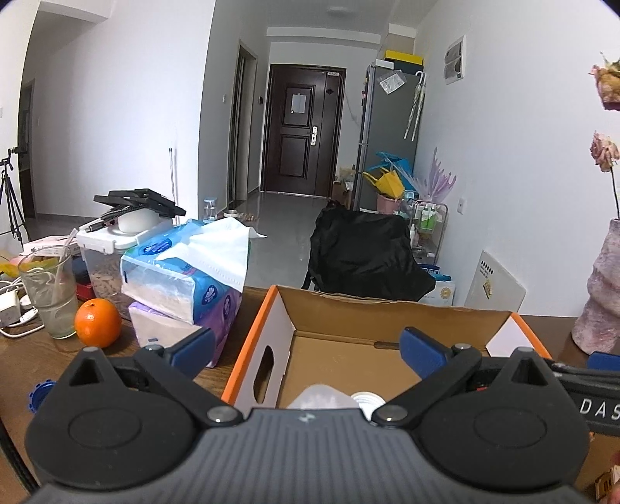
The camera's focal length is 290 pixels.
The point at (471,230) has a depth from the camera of 5 ft.
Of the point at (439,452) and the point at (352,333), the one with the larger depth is the point at (352,333).
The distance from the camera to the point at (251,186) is 14 ft.
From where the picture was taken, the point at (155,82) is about 7 ft away.
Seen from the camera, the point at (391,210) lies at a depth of 8 ft.
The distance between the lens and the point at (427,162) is 7 ft.
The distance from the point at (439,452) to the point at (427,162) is 9 ft.
